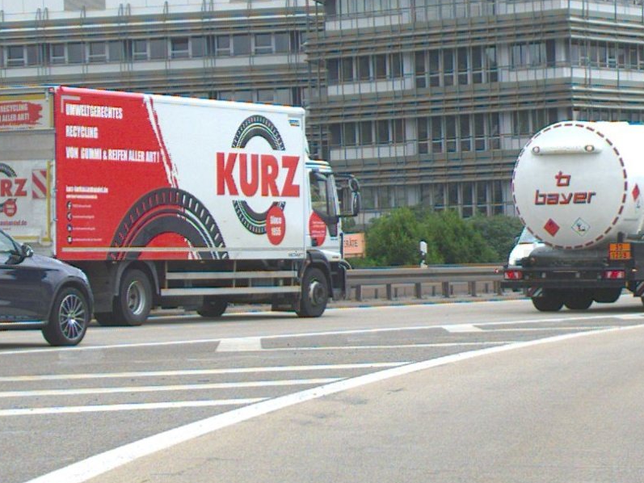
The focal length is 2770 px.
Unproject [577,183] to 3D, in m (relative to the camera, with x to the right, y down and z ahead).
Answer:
(4.43, -1.00, 47.98)

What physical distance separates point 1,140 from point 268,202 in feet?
21.0

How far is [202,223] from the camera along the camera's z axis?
4321 centimetres

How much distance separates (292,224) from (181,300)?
324cm

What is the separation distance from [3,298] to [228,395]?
872cm

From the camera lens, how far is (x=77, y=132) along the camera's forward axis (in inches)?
1585

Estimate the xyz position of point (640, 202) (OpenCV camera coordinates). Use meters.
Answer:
(5.51, -0.67, 47.98)

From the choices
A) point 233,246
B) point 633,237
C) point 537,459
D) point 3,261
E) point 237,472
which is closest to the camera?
point 237,472

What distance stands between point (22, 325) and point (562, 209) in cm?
1761

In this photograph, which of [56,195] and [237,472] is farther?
[56,195]

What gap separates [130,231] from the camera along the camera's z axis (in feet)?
136

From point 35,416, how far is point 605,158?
27.8 meters

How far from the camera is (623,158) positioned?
4750 cm

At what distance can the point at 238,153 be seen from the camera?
44106 mm

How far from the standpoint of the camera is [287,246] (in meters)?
45.2

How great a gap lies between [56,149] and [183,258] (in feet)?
12.3

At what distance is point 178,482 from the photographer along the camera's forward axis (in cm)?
1593

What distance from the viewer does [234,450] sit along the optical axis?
1805cm

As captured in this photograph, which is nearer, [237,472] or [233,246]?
[237,472]

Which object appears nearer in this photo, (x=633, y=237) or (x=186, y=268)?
(x=186, y=268)

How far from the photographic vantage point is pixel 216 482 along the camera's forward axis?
15.9 m

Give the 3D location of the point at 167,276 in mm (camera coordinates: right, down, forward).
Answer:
(-2363, 533, 42367)

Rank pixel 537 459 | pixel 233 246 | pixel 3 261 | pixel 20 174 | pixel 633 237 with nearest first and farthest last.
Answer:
pixel 537 459 → pixel 3 261 → pixel 20 174 → pixel 233 246 → pixel 633 237
